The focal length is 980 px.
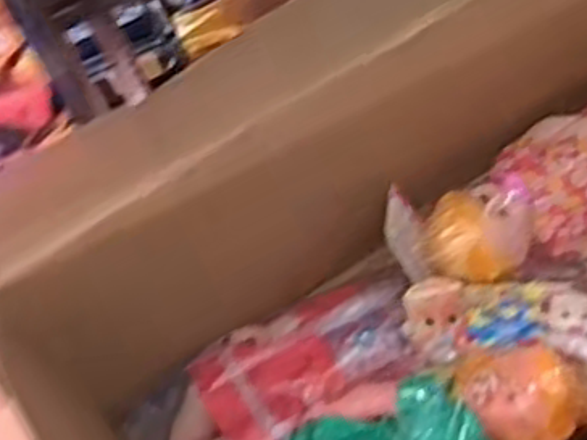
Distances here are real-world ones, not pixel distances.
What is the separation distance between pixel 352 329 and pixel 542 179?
0.210 metres

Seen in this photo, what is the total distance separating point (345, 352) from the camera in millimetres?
844

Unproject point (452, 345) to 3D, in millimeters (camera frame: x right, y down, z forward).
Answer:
(134, 106, 814)

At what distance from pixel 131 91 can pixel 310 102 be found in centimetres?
54.0

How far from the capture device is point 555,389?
744 millimetres

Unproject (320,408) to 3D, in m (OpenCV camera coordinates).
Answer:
(0.023, 0.154, 0.796)

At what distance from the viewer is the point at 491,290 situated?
792mm

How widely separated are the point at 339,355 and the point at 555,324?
0.610ft

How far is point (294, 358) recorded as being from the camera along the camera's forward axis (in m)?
0.828

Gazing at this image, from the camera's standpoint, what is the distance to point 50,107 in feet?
2.476

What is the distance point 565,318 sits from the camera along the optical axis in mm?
776

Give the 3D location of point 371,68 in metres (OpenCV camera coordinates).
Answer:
(0.069, -0.132, 0.860)

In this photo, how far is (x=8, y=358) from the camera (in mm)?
597

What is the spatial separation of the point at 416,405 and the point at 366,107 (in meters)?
0.278

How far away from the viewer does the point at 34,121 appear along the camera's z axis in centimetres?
76.1

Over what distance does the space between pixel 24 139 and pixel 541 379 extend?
0.439 m

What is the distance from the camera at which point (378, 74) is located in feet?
2.846
